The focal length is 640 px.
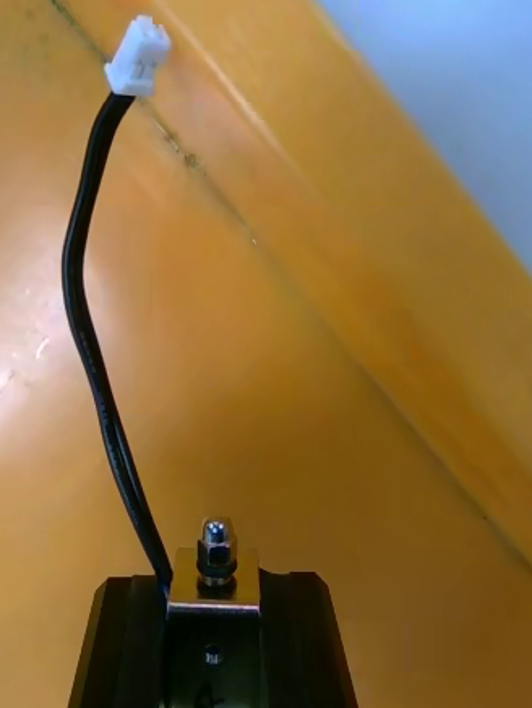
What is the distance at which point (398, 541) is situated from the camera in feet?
0.516

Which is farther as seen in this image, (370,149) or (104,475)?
(104,475)

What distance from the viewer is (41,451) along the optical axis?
14.6cm

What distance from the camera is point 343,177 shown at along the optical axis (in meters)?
0.076

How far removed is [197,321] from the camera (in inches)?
5.66

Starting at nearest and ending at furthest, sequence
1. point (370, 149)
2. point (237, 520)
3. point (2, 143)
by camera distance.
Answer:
point (370, 149)
point (2, 143)
point (237, 520)

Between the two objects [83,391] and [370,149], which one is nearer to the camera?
[370,149]

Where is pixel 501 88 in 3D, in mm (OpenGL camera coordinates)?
(54, 60, -143)

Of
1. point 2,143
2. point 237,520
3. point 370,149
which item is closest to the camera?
point 370,149

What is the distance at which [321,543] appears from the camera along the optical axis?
15.6cm

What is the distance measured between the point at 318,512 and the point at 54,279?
0.267 feet

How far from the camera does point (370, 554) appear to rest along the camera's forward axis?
0.157 m

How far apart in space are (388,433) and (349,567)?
3.4 cm

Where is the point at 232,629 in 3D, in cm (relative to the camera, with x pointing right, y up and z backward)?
(-0.5, -4.0, -9.7)

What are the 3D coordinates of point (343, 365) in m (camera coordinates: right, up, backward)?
(0.017, -0.002, -0.149)

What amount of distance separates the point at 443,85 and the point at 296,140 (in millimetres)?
84

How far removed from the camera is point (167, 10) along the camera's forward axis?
0.234 feet

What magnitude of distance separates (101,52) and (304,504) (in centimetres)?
11.2

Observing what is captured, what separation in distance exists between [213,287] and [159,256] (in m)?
0.014

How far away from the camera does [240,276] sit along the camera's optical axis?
143 mm

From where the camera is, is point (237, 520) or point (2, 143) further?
point (237, 520)

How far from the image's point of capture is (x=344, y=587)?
15.8cm

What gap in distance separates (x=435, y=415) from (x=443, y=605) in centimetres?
5.3
